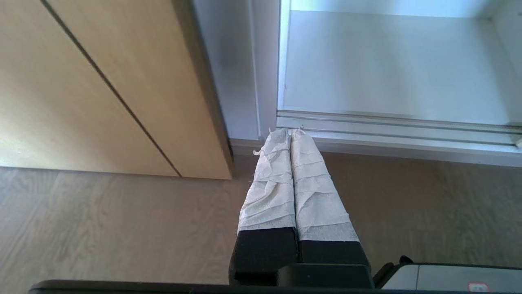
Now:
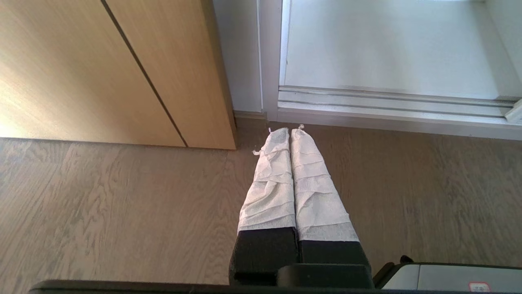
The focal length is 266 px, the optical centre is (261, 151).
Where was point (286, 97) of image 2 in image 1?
[284, 123]
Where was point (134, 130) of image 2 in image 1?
[124, 162]
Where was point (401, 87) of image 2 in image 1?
[405, 112]
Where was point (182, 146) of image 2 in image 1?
[175, 176]
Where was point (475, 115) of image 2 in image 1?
[485, 143]
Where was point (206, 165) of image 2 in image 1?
[201, 196]
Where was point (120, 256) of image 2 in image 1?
out of view
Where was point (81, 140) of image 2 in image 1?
[69, 169]
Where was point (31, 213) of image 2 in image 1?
[14, 250]
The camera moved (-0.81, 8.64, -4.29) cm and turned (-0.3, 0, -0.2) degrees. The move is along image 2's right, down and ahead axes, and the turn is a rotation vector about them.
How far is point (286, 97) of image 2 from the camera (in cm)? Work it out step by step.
In image 1: (284, 123)
Lens distortion: small
With the camera's turn undone = (284, 123) rotated by (0.3, 0, 0.2) degrees = (284, 122)
Shift in y = 122 - 97 = 25 px
Pixels from centre = 122 - 151 = -29 px
Depth = (focal length * move down - pixels from centre * move ahead) / shift = (266 * 8.64 - (-29) * (-4.29)) / 25 = (2298.24 - 124.41) / 25 = 2173.83 / 25 = 87.0 cm
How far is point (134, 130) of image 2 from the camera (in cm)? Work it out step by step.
In image 1: (124, 162)
Lens distortion: small
With the camera's turn undone = (124, 162) rotated by (0.3, 0, 0.2) degrees = (124, 160)
Shift in y = 160 - 130 = 30 px
Pixels from centre = 160 - 151 = 9 px
Depth = (focal length * move down - pixels from centre * move ahead) / shift = (266 * 8.64 - 9 * (-4.29)) / 30 = (2298.24 - (-38.61)) / 30 = 2336.85 / 30 = 77.9 cm
